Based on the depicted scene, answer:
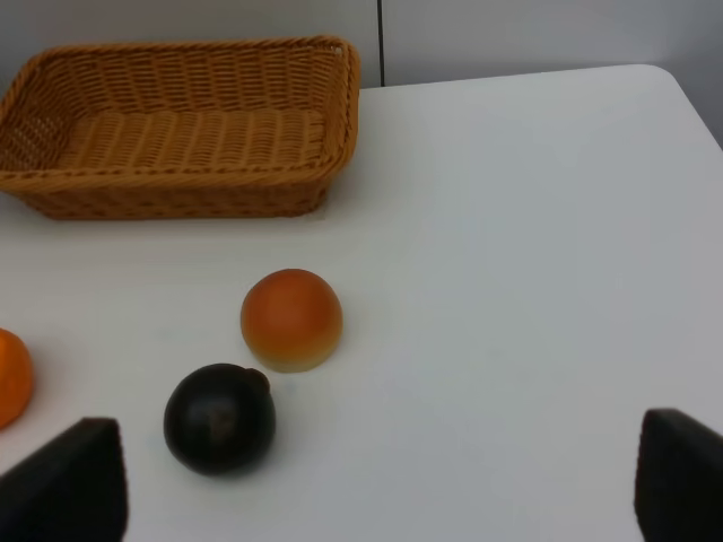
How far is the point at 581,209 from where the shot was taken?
54.3 cm

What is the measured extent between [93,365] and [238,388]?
13.5 centimetres

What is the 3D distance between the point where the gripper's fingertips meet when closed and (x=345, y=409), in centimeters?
31.6

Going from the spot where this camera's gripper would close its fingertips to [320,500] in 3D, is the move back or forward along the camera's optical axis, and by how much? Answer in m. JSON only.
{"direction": "forward", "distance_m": 0.272}

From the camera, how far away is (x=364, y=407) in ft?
1.41

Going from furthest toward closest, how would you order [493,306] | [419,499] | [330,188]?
[330,188], [493,306], [419,499]

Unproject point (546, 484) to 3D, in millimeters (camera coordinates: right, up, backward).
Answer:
(103, -121, -393)

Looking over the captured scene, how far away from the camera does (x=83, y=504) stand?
0.321 ft

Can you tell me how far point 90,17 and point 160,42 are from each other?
8.1cm

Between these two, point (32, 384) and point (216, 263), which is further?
point (216, 263)

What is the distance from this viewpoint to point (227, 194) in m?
0.52

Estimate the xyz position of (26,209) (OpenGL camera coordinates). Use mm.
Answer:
(-274, 51, -565)

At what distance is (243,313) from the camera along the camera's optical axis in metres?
0.44

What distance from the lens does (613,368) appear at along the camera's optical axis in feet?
1.45

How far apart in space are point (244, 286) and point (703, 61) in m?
0.52

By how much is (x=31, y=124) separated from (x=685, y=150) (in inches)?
21.90

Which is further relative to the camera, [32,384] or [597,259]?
[597,259]

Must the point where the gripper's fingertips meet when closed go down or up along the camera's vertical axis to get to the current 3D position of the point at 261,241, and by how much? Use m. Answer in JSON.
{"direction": "up", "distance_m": 0.054}

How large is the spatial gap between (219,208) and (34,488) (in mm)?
462

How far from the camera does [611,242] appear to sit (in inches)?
20.40

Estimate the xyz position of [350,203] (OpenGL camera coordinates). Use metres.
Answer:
(-0.011, 0.056, -0.558)

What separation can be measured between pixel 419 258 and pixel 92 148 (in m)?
0.33

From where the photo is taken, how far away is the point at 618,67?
68.1 centimetres

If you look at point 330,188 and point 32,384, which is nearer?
point 32,384

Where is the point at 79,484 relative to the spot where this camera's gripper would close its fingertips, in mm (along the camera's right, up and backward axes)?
(-42, 0, 24)

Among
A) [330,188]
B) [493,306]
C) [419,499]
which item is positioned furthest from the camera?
[330,188]

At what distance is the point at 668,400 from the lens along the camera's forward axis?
0.43 meters
